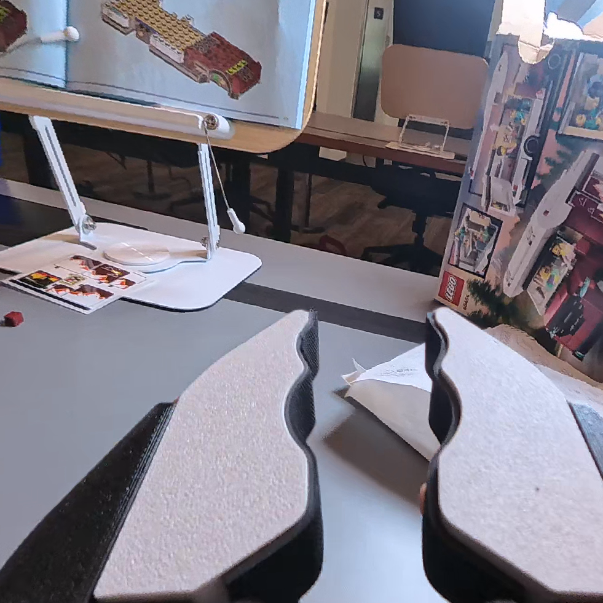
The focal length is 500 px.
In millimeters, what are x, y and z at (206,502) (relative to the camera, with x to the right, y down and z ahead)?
(-13, 31, 74)

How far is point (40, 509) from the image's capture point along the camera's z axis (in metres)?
0.260

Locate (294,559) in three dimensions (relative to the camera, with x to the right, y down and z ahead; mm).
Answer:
(0, 37, 68)

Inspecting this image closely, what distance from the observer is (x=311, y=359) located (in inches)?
4.71

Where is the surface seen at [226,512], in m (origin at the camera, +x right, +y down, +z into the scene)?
(-0.010, 0.032, 0.072)

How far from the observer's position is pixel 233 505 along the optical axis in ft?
0.240

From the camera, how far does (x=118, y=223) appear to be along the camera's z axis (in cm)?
67.9

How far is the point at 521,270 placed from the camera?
1.468 feet

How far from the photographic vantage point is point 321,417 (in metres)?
0.340

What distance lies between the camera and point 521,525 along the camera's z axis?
0.208 feet

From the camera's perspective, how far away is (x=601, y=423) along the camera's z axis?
3.13 inches

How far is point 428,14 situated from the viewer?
1.518 metres
